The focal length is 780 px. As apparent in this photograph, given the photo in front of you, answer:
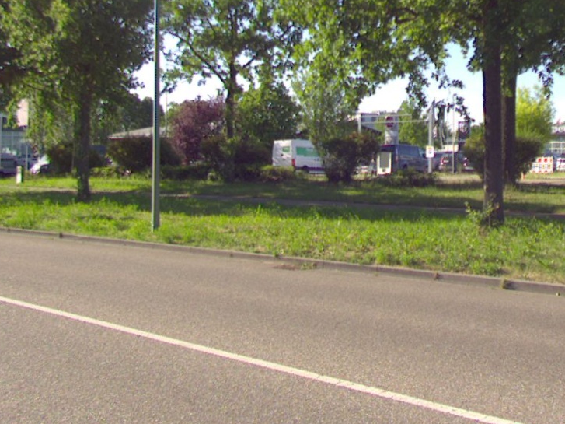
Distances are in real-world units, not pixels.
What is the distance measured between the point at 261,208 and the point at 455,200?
5.52 meters

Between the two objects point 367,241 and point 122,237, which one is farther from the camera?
point 122,237

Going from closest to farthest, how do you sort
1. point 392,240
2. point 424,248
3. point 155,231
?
point 424,248
point 392,240
point 155,231

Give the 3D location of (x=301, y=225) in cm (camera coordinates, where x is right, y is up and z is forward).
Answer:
(41, -26, 1629)

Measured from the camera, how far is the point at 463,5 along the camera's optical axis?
12.5 metres

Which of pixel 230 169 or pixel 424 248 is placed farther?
pixel 230 169

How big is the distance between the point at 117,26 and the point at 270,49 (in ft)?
27.6

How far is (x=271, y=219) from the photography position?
1779 cm

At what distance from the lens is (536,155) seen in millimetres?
23385

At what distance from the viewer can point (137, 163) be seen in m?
37.1

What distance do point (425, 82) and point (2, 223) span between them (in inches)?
423

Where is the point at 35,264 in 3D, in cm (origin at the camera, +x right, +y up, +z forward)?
(-381, -76, 1259)

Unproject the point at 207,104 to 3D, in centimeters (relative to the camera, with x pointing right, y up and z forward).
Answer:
(-529, 747, 5575)

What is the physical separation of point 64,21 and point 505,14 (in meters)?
11.4

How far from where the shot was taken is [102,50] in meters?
21.1

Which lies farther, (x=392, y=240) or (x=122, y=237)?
(x=122, y=237)

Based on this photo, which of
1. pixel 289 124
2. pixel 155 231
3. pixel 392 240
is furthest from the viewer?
pixel 289 124

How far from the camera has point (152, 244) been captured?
15.0 metres

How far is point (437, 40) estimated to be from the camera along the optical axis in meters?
16.9

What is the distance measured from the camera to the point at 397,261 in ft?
37.4

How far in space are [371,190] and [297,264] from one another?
14460 millimetres

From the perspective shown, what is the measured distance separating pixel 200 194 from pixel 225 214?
851 cm

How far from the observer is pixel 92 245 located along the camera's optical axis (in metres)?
15.8
